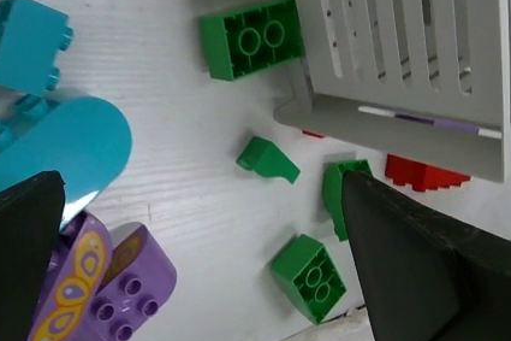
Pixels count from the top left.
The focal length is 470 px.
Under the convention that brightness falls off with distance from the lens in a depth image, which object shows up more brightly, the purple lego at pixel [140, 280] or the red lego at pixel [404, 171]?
the purple lego
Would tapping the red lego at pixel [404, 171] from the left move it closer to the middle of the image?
no
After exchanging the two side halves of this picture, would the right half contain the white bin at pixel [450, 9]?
no
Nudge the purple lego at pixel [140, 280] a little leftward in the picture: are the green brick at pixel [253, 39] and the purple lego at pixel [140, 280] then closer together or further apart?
further apart
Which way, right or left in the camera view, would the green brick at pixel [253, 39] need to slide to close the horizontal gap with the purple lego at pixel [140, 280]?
left
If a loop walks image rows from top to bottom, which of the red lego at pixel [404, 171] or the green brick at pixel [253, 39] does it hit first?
the green brick
